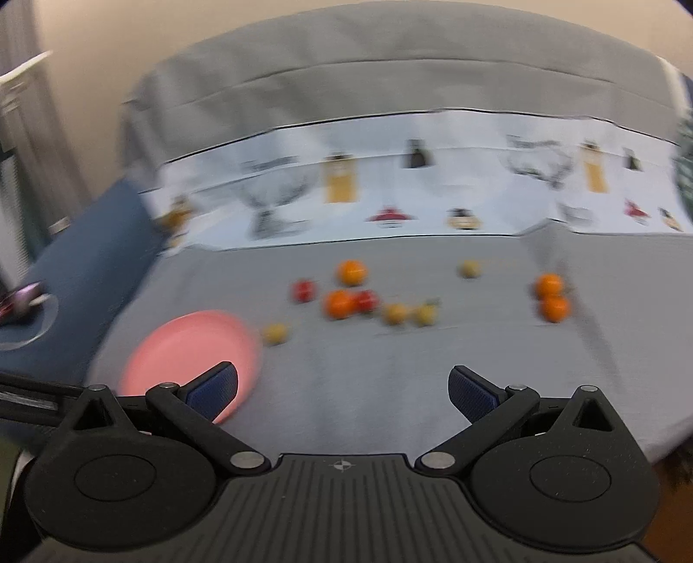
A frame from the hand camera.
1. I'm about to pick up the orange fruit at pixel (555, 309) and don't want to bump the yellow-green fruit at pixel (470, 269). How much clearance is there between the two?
around 0.106 m
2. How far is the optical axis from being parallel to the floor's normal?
around 49°
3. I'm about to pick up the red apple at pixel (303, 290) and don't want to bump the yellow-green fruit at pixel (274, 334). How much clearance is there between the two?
around 0.051 m
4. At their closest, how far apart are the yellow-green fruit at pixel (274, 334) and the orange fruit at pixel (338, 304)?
around 0.057 m
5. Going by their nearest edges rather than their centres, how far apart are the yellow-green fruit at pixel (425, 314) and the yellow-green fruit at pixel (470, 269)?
around 0.079 m
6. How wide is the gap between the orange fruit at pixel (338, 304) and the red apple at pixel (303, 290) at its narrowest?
around 0.019 m
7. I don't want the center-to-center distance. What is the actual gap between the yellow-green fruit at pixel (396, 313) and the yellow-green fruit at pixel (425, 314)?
around 0.009 m
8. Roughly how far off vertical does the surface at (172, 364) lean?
around 85°
